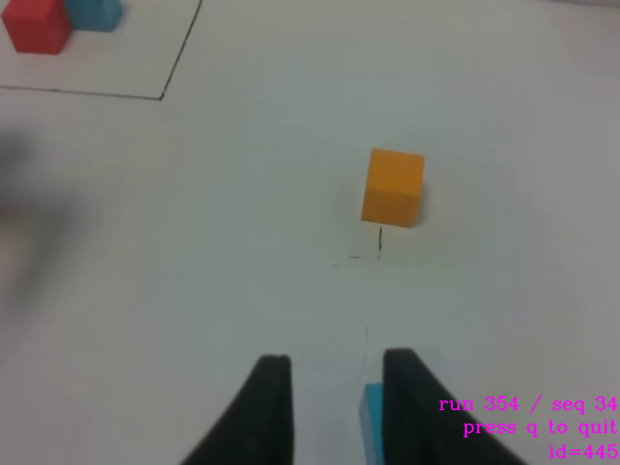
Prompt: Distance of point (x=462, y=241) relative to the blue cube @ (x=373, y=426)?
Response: Estimated: 6.8 in.

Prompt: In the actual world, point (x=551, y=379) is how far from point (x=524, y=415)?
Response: Just about 10.8 in.

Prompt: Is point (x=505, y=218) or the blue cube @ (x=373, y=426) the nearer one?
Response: That would be the blue cube @ (x=373, y=426).

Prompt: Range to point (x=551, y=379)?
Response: Maybe 4.4 in.

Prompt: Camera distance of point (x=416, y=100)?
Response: 21.2 in, roughly.

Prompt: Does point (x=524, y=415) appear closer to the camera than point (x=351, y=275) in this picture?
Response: yes

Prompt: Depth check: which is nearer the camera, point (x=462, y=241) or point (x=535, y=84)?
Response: Point (x=462, y=241).

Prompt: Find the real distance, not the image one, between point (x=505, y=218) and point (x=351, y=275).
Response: Around 5.2 in, point to point.

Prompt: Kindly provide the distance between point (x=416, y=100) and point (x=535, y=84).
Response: Estimated: 4.6 in.

